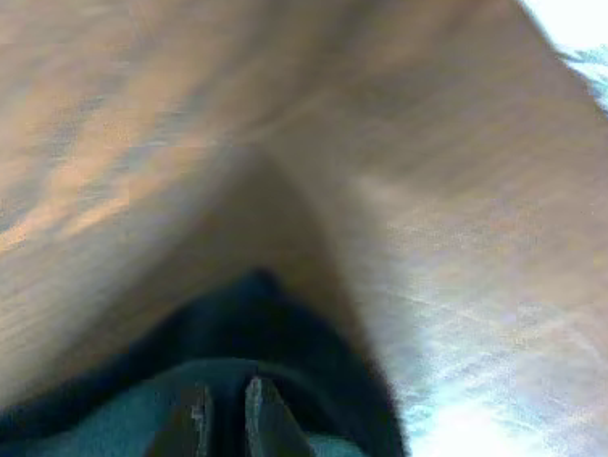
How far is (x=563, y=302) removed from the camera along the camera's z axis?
0.549 ft

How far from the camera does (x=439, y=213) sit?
16.8cm

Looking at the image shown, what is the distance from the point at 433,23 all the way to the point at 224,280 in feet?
0.337

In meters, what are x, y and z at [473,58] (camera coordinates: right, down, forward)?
(0.049, -0.050, 0.161)

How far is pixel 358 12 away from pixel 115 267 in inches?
4.60

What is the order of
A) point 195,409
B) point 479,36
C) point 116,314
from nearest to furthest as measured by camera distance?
point 195,409 < point 479,36 < point 116,314

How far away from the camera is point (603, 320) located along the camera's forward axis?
16.7cm

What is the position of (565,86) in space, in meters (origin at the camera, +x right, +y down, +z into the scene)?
(0.073, -0.040, 0.160)

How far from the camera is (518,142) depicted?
0.163 m

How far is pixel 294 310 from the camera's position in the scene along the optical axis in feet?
0.576

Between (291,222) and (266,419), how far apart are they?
0.101 m

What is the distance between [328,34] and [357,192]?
1.96 inches

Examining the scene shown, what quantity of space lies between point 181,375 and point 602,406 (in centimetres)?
13.1

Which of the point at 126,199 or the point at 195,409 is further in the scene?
the point at 126,199

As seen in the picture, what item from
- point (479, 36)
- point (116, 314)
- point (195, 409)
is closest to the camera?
point (195, 409)

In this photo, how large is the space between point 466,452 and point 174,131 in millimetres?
141

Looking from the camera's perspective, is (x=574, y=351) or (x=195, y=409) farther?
(x=574, y=351)

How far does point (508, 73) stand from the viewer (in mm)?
161

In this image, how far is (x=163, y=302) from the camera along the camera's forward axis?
180mm

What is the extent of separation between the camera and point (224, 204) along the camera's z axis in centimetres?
17.4

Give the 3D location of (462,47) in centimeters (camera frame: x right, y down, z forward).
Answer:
(4.5, -5.3, 16.1)

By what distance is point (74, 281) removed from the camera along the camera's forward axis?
0.598ft
